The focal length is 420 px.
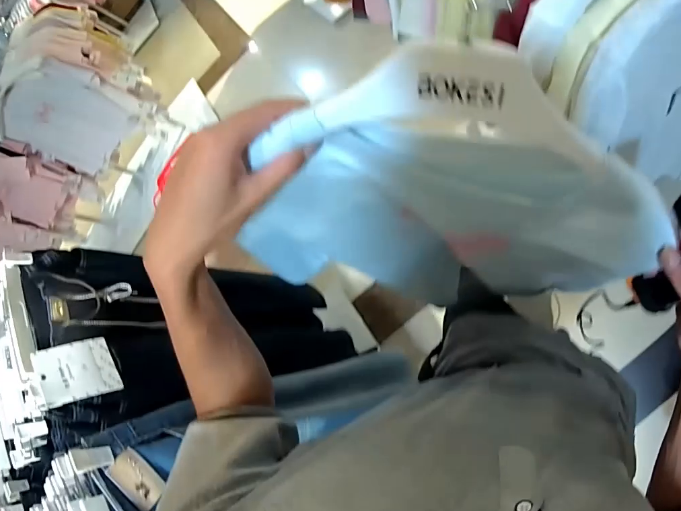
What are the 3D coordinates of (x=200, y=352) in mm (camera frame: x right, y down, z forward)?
(-117, 76, 320)

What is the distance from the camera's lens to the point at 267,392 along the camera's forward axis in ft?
1.320

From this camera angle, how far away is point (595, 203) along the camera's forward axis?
0.825 feet

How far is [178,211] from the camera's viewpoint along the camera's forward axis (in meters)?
0.255

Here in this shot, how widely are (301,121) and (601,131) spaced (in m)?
0.246

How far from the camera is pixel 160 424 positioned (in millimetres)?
468

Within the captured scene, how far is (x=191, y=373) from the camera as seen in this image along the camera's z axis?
0.341 meters

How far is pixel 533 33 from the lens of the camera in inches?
10.40

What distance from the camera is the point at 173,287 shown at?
0.904ft

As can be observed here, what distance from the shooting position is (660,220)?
0.739ft

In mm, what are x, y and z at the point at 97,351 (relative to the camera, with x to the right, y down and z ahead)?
(-363, 126, 523)

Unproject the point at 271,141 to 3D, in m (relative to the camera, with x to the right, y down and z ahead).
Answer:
(-0.047, -0.076, 0.267)

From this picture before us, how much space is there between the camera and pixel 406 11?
44.8 centimetres
